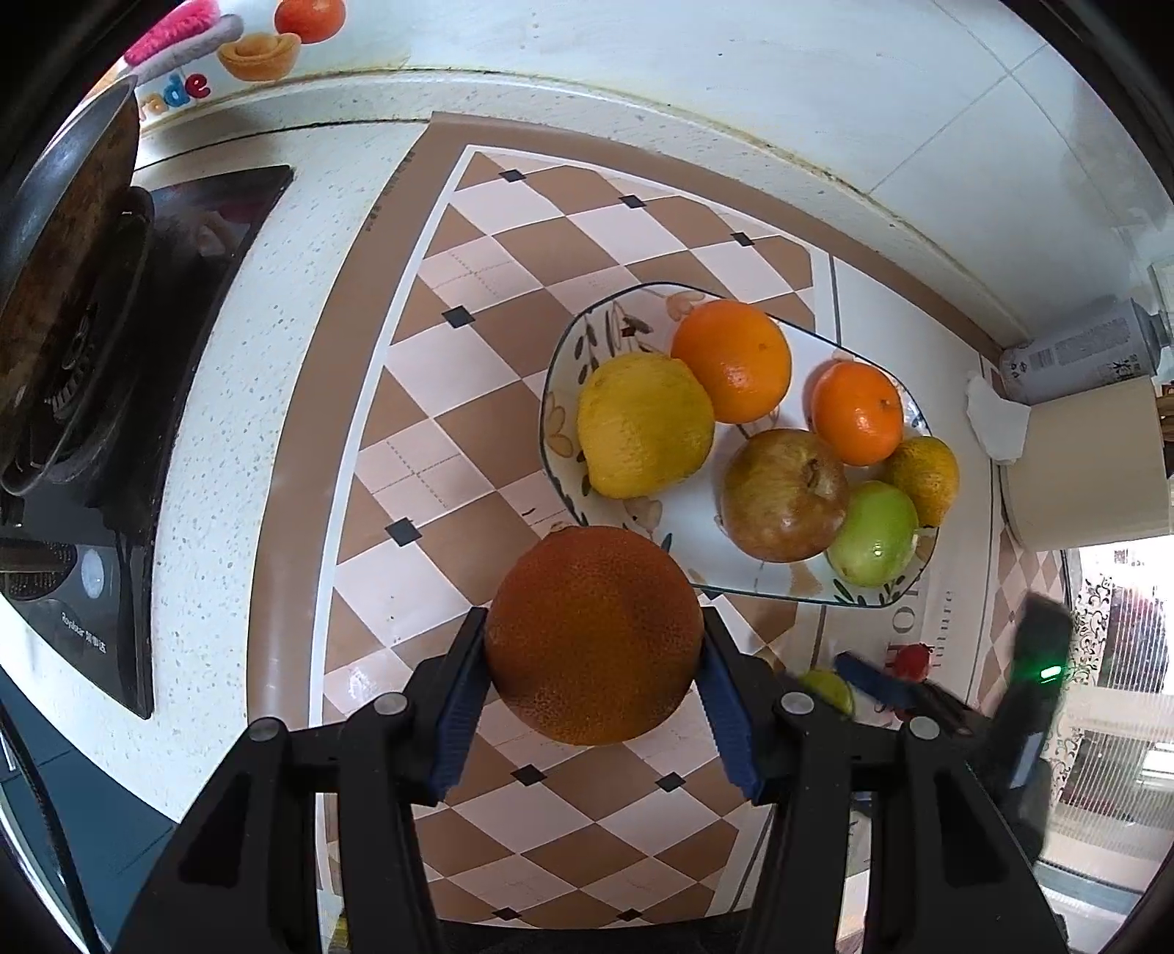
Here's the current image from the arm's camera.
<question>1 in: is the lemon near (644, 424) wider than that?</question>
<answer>yep</answer>
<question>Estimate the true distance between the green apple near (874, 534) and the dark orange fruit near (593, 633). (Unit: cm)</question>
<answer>19.0 cm</answer>
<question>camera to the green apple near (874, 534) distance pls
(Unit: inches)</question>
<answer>8.0 in</answer>
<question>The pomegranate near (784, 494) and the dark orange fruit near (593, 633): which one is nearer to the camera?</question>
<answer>the dark orange fruit</answer>
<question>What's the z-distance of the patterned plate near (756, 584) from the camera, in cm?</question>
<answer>21.7 cm</answer>
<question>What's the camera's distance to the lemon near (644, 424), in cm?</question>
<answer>17.2 cm</answer>
